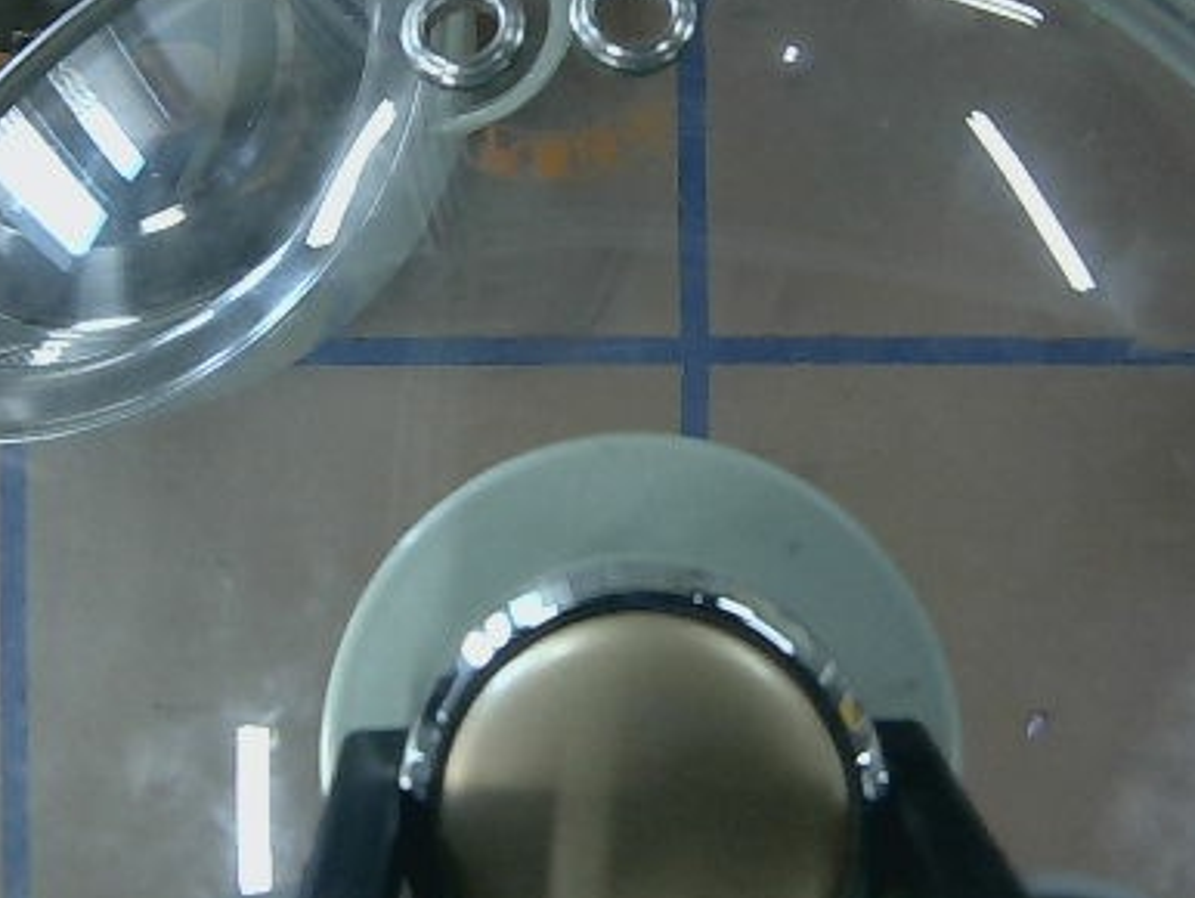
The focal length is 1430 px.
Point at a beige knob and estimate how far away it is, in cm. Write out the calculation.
Location: (645, 815)
Opposite edges: (438, 814), (856, 814)
Apparent size = 856 − 438 = 418 px
True size ≈ 4.0 cm
Depth = focal length × true size ÷ apparent size = 1430 × 4.0 ÷ 418 = 13.7 cm
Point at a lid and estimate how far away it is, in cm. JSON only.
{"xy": [1035, 401], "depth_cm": 49.7}
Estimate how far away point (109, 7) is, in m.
0.211
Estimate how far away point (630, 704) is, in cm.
13.9
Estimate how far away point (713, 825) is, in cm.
13.5
